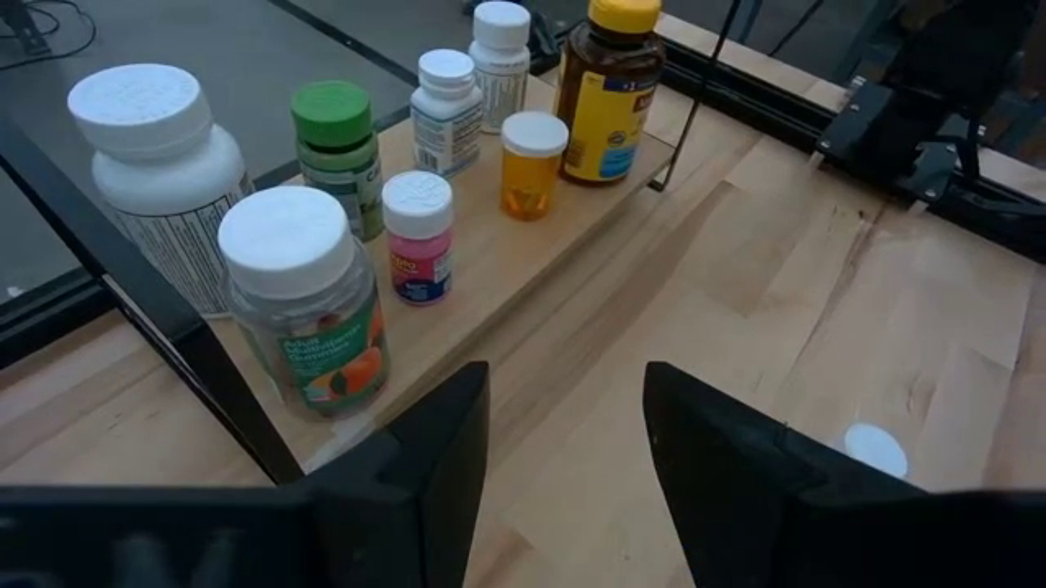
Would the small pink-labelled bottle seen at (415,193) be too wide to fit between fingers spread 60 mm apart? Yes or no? no
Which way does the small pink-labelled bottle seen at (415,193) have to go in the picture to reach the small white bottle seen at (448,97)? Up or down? up
